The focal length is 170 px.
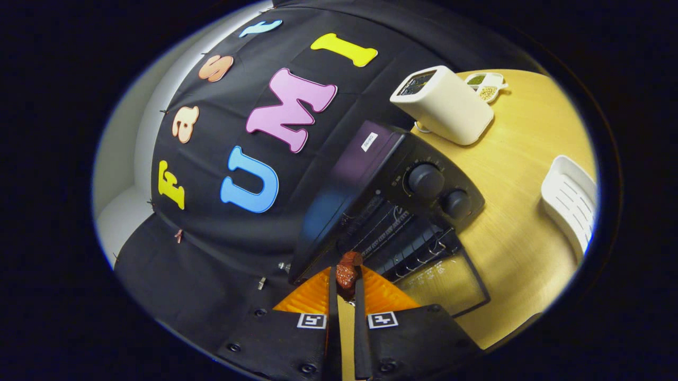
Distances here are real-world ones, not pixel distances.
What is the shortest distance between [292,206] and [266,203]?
132 mm

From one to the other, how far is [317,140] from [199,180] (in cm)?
69.7

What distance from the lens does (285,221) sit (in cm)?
82.2

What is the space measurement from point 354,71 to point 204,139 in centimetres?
79.0

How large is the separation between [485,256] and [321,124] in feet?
2.29

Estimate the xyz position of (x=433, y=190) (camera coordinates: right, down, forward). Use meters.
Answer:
(0.086, -0.008, 0.152)

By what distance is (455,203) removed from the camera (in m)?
0.17

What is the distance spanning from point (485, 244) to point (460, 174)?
131 mm

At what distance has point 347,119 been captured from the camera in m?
0.62

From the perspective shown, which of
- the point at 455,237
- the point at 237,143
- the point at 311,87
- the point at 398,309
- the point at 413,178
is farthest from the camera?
the point at 237,143

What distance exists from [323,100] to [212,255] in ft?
3.73

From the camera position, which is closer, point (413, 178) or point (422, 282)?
point (413, 178)

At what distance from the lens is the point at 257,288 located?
30.59 inches

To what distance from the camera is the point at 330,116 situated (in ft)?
2.04

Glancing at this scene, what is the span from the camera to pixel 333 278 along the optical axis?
0.11 metres

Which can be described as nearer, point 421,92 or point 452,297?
point 452,297

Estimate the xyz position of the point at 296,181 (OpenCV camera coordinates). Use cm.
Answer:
(-20.9, -8.3, 74.1)

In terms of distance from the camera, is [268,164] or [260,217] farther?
[260,217]

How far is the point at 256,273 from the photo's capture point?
32.81 inches

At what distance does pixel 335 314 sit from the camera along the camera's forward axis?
0.07m

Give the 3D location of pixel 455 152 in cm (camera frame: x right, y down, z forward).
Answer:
(24.2, -11.2, 30.9)

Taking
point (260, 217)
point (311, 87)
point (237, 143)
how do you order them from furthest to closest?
point (260, 217) > point (237, 143) > point (311, 87)

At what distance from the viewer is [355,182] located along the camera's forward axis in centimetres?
19.3
